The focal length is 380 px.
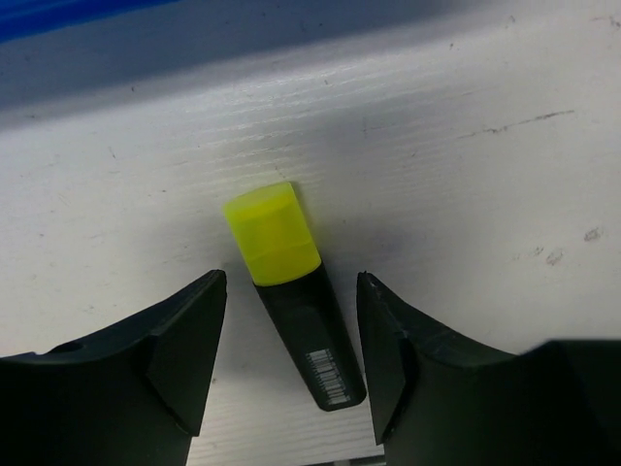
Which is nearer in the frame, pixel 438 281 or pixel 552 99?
pixel 552 99

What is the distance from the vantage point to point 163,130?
133 mm

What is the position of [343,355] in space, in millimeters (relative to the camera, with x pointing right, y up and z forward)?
(16, -49, 157)

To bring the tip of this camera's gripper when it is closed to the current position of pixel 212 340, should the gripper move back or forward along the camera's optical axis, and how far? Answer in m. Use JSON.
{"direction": "back", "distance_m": 0.020}

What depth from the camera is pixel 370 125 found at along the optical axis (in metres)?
0.131

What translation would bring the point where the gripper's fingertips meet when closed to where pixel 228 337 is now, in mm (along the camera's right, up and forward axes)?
(-28, -28, 19)

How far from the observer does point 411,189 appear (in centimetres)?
14.0

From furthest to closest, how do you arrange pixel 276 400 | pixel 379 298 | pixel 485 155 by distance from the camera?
pixel 276 400 > pixel 485 155 > pixel 379 298

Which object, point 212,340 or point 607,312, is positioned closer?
point 212,340

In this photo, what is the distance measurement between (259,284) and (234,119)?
0.059m

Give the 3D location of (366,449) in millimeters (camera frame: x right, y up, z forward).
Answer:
(33, -111, 197)

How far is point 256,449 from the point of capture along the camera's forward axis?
0.652 ft

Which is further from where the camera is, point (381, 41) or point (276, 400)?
point (276, 400)

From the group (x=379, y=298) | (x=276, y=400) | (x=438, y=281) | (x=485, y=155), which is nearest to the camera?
(x=379, y=298)

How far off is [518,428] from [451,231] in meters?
0.112

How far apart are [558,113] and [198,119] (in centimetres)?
12.2

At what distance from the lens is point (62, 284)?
16.0 cm

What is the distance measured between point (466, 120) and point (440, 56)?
23 mm

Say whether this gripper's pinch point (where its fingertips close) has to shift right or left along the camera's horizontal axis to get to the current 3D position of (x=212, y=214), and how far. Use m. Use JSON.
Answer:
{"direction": "left", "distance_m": 0.029}

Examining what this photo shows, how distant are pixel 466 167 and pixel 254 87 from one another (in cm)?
7.9

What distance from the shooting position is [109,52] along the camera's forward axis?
12.3 cm

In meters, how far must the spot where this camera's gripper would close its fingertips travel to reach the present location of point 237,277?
0.023

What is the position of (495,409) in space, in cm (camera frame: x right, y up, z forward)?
(2.3, -2.1, 4.6)

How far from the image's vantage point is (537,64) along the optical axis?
0.121 metres

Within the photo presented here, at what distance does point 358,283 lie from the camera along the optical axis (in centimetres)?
13.9

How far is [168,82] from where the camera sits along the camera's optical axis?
0.413 feet

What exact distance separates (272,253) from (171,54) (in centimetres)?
7.3
